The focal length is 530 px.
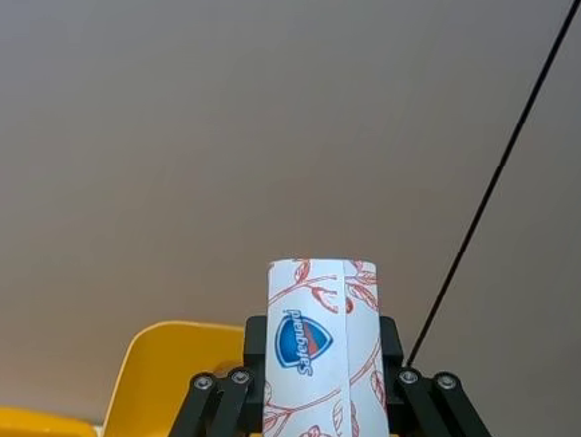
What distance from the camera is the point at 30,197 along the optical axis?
31.7 centimetres

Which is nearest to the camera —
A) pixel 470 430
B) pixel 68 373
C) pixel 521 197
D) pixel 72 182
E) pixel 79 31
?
pixel 470 430

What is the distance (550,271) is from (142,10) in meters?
0.313

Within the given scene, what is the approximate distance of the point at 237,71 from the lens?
0.943 feet

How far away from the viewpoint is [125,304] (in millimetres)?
362

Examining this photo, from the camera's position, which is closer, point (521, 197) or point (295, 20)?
point (295, 20)

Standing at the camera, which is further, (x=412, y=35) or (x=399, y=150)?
(x=399, y=150)

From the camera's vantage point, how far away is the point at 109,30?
0.273 meters

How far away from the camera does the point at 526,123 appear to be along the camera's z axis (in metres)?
0.312

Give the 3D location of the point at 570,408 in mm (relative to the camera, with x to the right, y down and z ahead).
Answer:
(242, 164, 447)

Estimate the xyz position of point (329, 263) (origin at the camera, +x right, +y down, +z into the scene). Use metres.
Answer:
(0.012, 0.014, 0.161)

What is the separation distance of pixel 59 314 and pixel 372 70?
264 mm

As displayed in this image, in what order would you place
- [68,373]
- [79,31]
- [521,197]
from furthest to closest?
[68,373]
[521,197]
[79,31]

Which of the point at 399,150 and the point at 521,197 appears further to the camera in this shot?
the point at 521,197

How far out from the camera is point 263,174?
1.050ft

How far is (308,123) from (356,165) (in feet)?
0.132

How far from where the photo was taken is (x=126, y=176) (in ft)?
1.032

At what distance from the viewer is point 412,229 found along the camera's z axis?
346 millimetres

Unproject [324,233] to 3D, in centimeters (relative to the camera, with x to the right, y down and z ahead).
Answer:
(2.2, 1.0, 34.4)

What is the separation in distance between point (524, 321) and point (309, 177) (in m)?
0.205

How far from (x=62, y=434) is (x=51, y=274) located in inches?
4.03

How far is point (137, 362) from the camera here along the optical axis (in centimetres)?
35.3

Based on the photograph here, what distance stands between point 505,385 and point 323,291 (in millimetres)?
340
